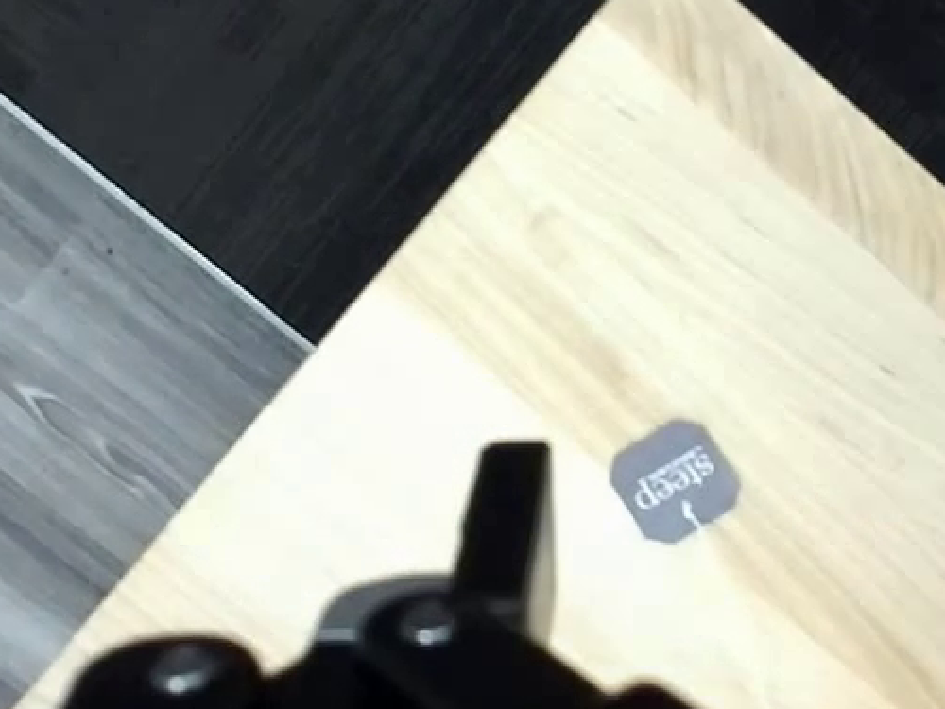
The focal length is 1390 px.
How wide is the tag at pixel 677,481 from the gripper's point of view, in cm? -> A gripper closing on the tag at pixel 677,481 needs an opening of about 2.8 cm.
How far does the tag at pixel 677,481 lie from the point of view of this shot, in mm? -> The depth of the tag at pixel 677,481 is 354 mm.
